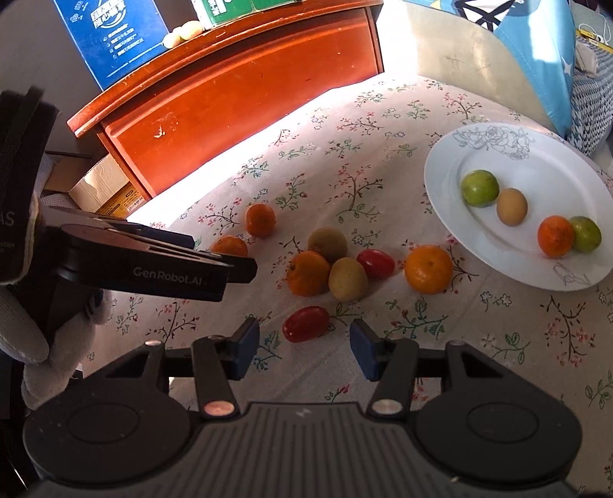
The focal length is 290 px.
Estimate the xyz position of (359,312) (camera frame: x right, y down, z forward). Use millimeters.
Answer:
(38, 37, 187)

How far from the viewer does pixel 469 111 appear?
280 millimetres

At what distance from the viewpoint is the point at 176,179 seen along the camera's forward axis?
0.38m

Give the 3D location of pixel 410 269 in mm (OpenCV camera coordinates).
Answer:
(70, 7, 175)

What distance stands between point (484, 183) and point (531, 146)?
123 mm

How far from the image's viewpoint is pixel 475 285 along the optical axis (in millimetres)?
172

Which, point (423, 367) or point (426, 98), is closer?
point (423, 367)

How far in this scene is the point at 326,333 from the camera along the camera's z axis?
0.18 meters

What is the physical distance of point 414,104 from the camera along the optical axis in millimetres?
321

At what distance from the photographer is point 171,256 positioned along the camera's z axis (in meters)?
0.12

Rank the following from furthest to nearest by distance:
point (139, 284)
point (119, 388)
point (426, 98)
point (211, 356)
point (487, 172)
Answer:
1. point (426, 98)
2. point (487, 172)
3. point (139, 284)
4. point (211, 356)
5. point (119, 388)

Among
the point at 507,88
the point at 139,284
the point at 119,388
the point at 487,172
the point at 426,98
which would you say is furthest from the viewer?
the point at 426,98

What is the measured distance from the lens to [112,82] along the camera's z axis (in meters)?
0.30

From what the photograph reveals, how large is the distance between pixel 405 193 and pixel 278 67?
0.27 m

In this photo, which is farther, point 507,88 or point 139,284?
point 507,88

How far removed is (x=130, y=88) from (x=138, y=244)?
273mm

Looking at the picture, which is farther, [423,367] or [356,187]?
[356,187]

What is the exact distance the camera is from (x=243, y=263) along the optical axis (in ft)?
0.65

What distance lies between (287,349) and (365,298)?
0.209ft

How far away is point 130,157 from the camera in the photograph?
32.5 cm

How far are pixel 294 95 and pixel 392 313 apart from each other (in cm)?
35.5

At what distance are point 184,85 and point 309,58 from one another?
0.617ft

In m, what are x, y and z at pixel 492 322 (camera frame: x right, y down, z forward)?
(0.125, 0.042, 0.153)
